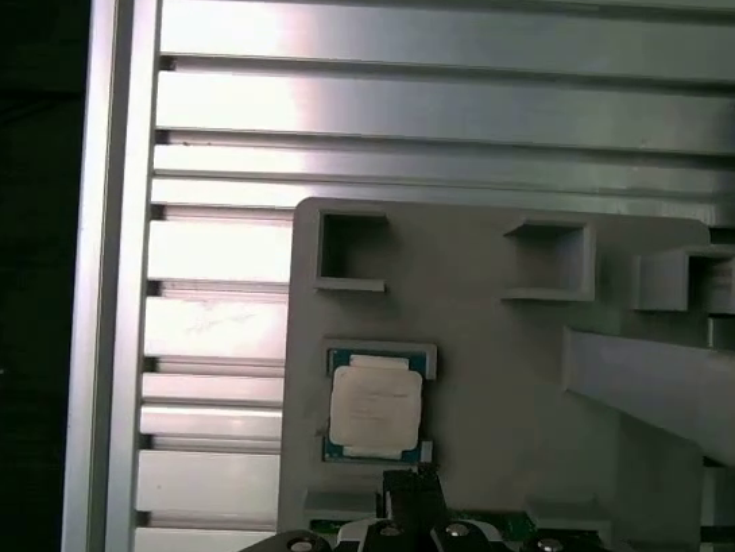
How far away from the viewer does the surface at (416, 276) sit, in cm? 27.4cm or so.
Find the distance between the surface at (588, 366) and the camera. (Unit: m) 0.244m from the camera.
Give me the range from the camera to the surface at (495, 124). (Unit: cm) It's 28.5cm away.
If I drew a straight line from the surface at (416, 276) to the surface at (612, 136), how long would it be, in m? The distance is about 0.131m.
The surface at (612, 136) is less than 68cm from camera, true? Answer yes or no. yes
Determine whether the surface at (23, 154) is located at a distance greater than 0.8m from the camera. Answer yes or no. yes
